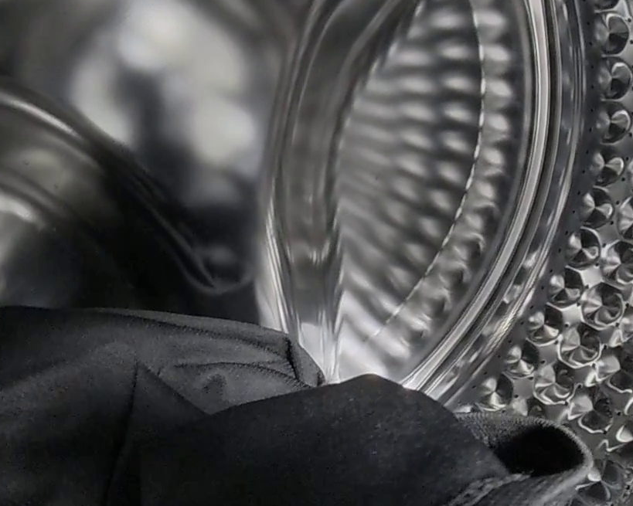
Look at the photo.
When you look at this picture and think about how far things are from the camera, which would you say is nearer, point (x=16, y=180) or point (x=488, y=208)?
point (x=16, y=180)
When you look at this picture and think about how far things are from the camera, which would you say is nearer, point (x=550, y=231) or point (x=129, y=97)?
point (x=129, y=97)
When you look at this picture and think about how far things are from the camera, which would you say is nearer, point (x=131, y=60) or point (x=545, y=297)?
point (x=131, y=60)
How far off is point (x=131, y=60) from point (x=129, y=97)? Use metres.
about 0.015m
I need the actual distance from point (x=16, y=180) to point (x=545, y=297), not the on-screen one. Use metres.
about 0.315m
